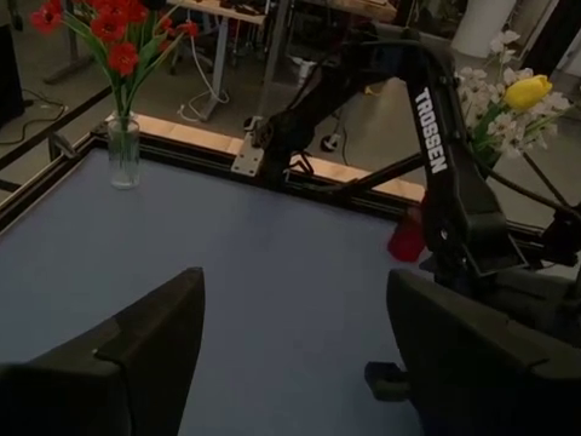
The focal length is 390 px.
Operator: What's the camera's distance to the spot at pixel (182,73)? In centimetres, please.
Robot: 349.6 centimetres.
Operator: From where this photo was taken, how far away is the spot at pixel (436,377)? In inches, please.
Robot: 3.3 inches from the camera.
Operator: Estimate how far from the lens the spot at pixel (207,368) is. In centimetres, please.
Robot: 45.3 centimetres or so.
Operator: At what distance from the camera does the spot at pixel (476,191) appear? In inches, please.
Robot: Roughly 15.9 inches from the viewpoint.
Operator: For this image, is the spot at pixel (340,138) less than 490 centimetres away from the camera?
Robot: Yes.
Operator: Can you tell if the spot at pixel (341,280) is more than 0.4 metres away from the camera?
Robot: Yes.
